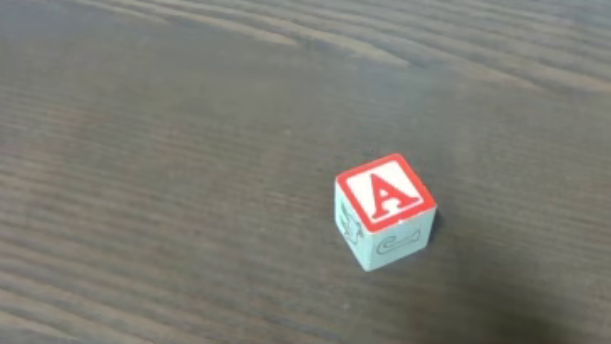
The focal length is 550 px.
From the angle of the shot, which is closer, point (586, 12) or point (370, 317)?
point (370, 317)

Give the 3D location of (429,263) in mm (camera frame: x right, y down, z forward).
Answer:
(52, 38, 222)

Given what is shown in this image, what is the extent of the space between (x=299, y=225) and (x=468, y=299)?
0.077 metres

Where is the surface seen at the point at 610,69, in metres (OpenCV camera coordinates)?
(0.170, -0.057, 0.291)

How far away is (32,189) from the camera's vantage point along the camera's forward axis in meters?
0.254

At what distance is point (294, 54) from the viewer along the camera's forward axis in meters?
0.305

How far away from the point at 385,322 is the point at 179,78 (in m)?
0.167

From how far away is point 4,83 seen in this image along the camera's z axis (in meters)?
0.296

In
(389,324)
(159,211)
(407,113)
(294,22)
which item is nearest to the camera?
(389,324)

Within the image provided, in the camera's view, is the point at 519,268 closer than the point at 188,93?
Yes

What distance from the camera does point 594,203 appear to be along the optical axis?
0.236 m

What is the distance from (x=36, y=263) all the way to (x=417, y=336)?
0.155 meters

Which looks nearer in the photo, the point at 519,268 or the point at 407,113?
the point at 519,268

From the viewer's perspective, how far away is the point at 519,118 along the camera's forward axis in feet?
0.887

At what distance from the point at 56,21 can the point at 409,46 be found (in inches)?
7.69

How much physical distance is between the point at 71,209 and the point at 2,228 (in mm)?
27

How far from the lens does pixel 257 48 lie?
12.14 inches

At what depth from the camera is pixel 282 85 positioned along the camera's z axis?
290mm

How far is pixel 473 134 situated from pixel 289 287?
0.392 ft

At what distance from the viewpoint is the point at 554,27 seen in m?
0.315

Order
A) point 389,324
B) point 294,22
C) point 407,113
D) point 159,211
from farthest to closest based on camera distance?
point 294,22 > point 407,113 > point 159,211 > point 389,324

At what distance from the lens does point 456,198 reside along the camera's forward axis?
0.792ft

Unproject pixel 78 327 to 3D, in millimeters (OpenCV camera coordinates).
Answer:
(-84, 59, 213)
